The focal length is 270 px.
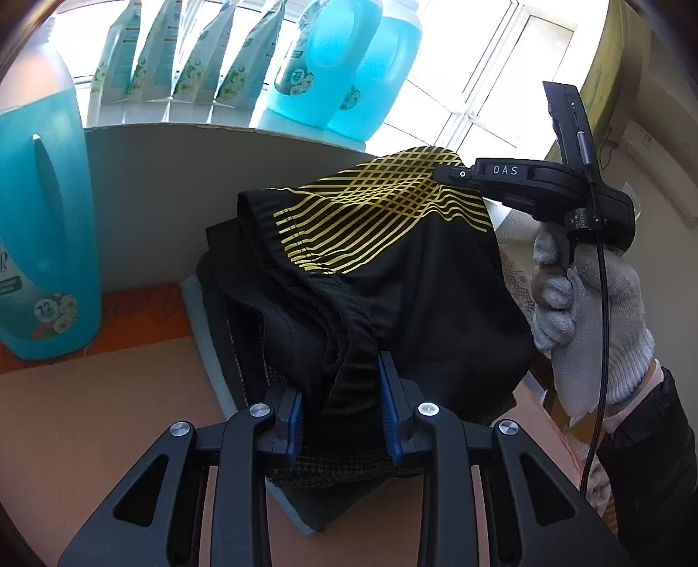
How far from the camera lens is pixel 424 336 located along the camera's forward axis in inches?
6.02

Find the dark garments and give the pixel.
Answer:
[226,305]

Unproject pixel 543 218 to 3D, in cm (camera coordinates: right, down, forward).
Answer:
(15.2, -5.4, 15.8)

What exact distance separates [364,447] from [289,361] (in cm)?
5.3

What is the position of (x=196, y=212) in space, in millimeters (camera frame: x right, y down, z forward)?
(-153, -81, 241)

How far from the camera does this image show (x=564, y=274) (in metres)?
0.151

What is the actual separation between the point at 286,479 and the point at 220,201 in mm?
257

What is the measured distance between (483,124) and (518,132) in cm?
24.9

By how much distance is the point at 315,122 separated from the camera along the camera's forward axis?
0.344m

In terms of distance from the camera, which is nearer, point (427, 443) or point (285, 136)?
point (427, 443)

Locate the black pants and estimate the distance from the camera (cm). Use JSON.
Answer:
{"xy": [392, 279], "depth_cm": 16.1}

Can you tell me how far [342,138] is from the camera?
345 mm

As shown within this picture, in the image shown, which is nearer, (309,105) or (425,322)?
(425,322)

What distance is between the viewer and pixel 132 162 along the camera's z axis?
6.38 inches

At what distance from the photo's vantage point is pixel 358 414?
10.5 cm

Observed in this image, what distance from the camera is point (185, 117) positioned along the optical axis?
18.5 centimetres

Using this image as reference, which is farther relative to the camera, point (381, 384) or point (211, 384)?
point (211, 384)

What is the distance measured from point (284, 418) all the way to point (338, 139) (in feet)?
1.131

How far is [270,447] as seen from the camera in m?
0.065
